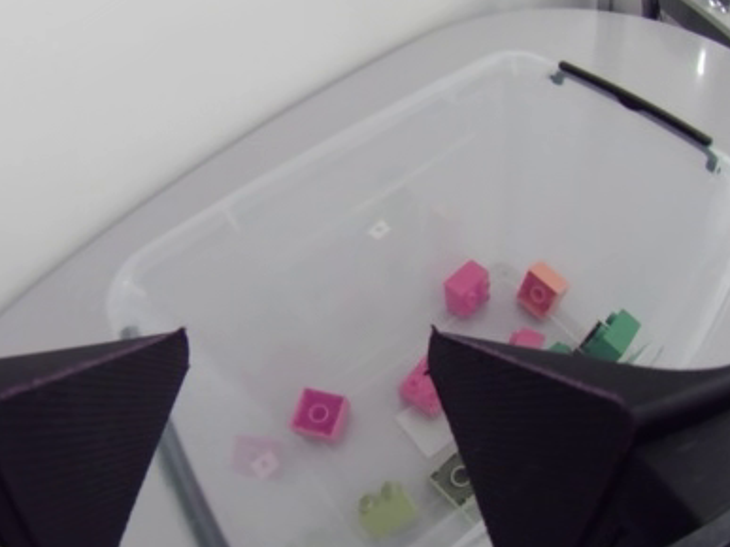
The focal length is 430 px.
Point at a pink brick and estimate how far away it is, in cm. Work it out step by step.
Position in the image: (468, 280)
Opposite edges: (448, 309), (486, 271)
Span in the image = sqrt((486 - 448)^2 + (309 - 271)^2) = 54 px
Physical span ≈ 4.0 cm
Distance = focal length * physical span / span in the image = 430 * 4.0 / 54 = 31.9 cm
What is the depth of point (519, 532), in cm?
5.4
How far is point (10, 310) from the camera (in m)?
0.47
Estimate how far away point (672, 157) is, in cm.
16.4
